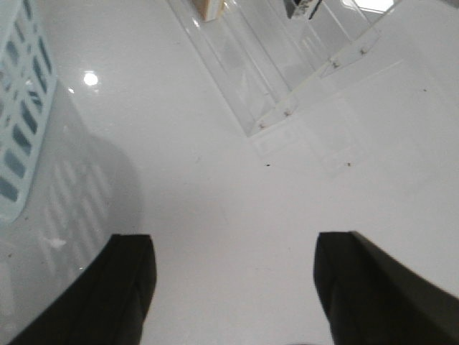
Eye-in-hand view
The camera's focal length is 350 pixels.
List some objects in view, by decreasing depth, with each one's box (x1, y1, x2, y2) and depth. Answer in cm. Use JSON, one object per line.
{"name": "clear acrylic organizer", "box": [169, 0, 379, 136], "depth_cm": 40.3}
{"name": "clear acrylic organizer", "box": [0, 0, 57, 225], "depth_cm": 26.4}
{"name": "black plastic object", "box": [313, 232, 459, 345], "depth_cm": 8.5}
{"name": "black plastic object", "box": [10, 235, 156, 345], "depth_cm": 8.1}

